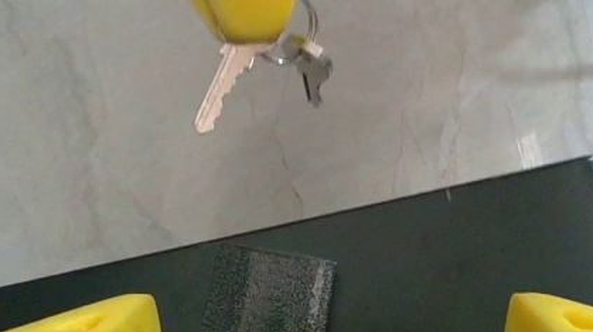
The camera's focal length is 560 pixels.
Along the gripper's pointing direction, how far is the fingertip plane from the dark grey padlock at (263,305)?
3.8 cm
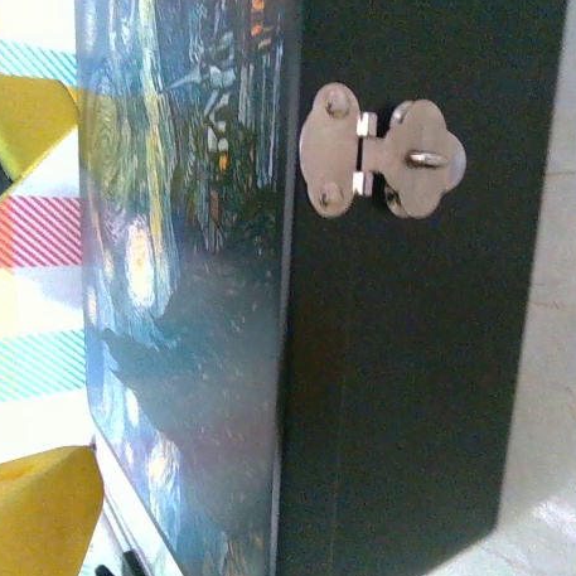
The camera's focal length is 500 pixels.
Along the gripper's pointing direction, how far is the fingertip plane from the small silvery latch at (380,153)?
2.7 cm
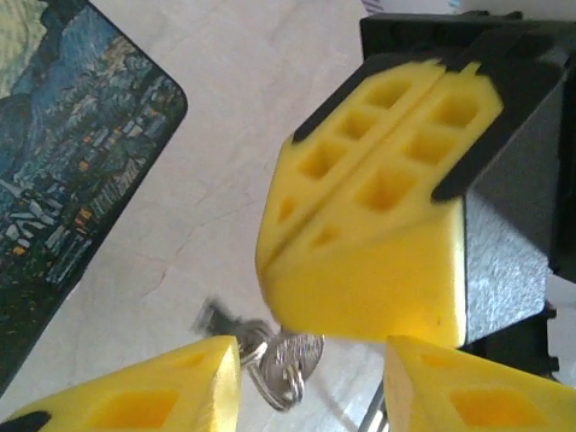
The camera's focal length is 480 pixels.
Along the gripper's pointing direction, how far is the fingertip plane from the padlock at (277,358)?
21.8 cm
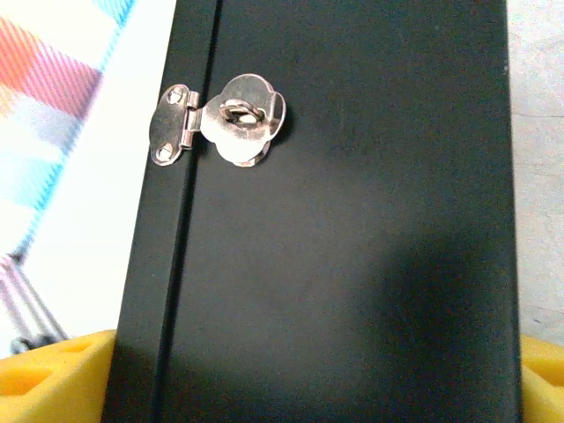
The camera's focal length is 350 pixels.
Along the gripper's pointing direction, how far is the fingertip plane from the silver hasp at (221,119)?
2.3 cm
